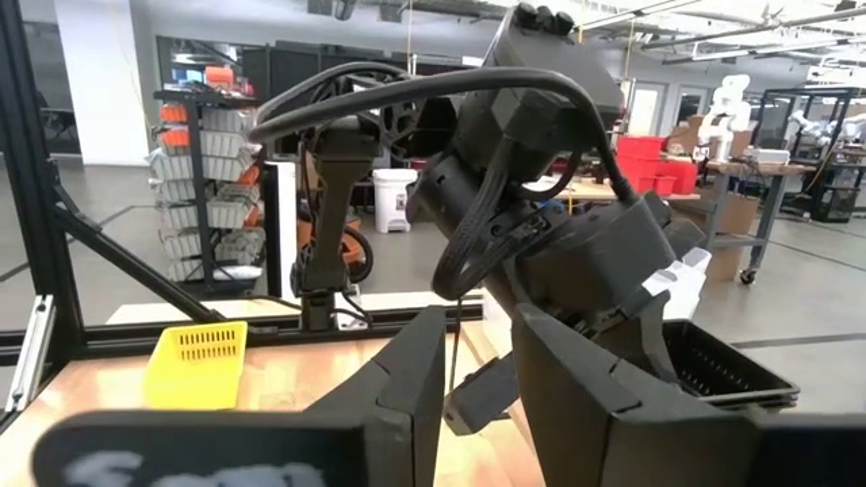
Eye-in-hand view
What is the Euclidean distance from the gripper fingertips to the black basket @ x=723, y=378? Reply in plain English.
The fingertips are 13.6 in from the black basket @ x=723, y=378.
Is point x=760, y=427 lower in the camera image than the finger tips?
Yes.
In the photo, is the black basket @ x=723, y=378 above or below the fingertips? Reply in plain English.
In the photo, the black basket @ x=723, y=378 is below the fingertips.
